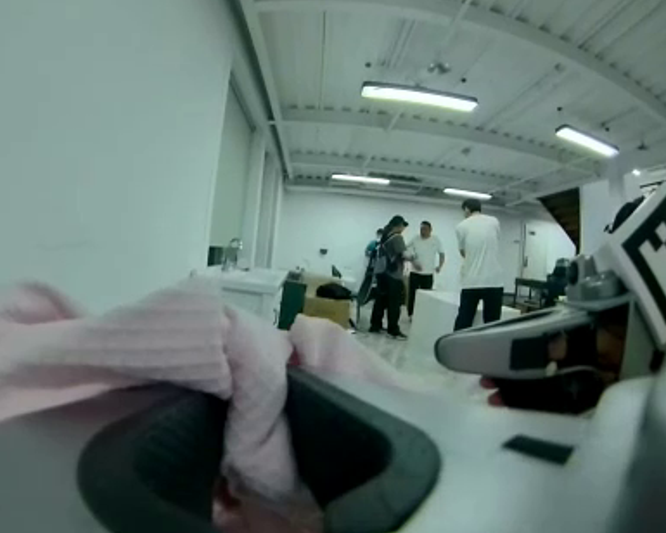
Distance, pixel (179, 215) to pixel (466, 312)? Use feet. 8.5ft
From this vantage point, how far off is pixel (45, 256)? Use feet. 1.3ft
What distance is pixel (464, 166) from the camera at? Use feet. 13.6ft
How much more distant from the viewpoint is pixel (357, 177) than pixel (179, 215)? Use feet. 9.3ft
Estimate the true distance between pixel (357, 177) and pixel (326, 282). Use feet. 5.9ft
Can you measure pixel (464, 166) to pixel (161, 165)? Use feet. 14.9ft
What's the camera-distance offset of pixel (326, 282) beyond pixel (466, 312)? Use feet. 1.6ft
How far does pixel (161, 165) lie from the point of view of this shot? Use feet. 2.8ft
